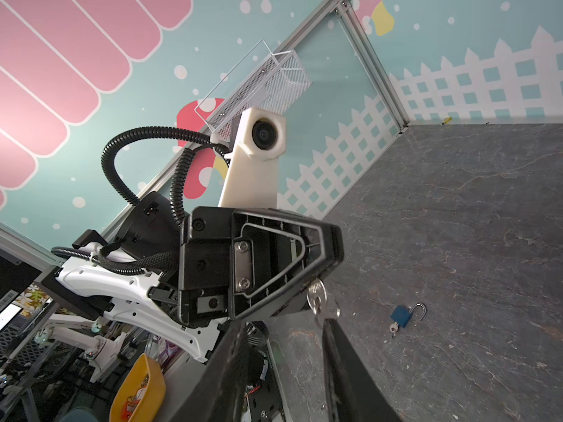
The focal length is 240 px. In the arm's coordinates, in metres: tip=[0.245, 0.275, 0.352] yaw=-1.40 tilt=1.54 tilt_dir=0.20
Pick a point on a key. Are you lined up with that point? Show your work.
Key: at (316, 294)
Spot straight below the gripper: below the image
Error right in the image ≈ 0.008 m
Error up in the image ≈ 0.028 m
Image right, in the arm's axes = (cos(yaw), sin(yaw)) = (cos(-1.40), sin(-1.40)) = (0.170, -0.985)
Image up, in the arm's axes = (-sin(yaw), cos(yaw)) = (0.985, 0.170)
Move = error right × image right + error up × image up = 0.008 × (0.170, -0.985) + 0.028 × (0.985, 0.170) = (0.029, -0.003) m
Target = tip + move = (0.245, 0.275) + (0.029, -0.003) = (0.274, 0.272) m
Distance to move = √(0.029² + (-0.003)²) = 0.029 m
Lined up (within 0.02 m)? 0.029 ≥ 0.02, so no
